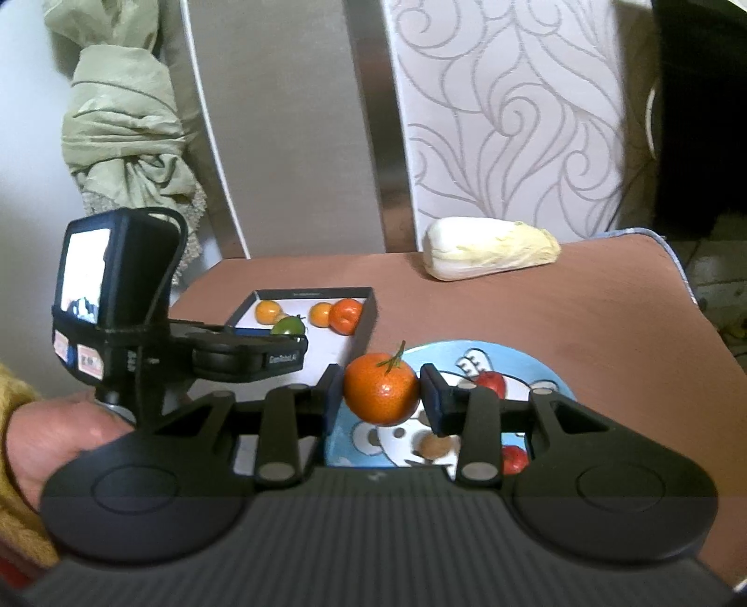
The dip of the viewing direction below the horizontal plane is 34 degrees.
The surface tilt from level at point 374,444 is 13 degrees.
